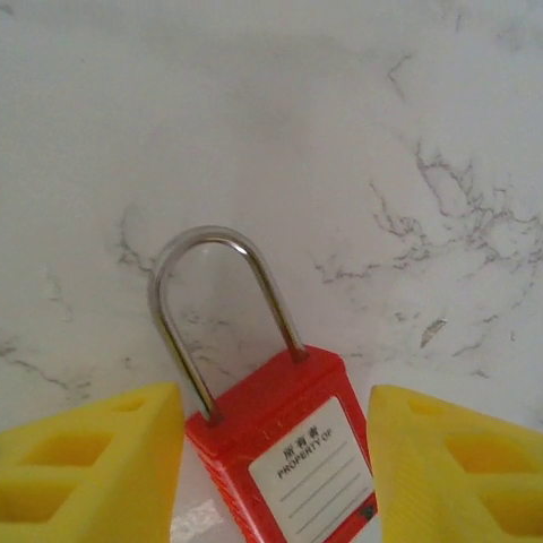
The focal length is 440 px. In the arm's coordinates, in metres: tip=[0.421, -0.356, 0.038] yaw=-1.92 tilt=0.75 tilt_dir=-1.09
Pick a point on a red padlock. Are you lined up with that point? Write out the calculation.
Red padlock: at (291, 464)
Going straight down, the gripper lands at: (263, 401)
Offset right in the picture ~ 0.006 m
Offset up in the picture ~ -0.015 m
Picture right, in the arm's axes = (cos(yaw), sin(yaw)) = (cos(-1.92), sin(-1.92)) = (-0.342, -0.940)
Picture up, in the arm's axes = (-sin(yaw), cos(yaw)) = (0.940, -0.342)
Move = offset right * picture right + offset up * picture up = 0.006 * (-0.342, -0.940) + (-0.015) * (0.940, -0.342) = (-0.016, -0.001) m
Goal = tip + move = (0.421, -0.356) + (-0.016, -0.001) = (0.405, -0.357) m
Length of the move = sqrt((-0.016)**2 + (-0.001)**2) = 0.016 m
Lined up (within 0.02 m)? 0.016 < 0.02, so yes
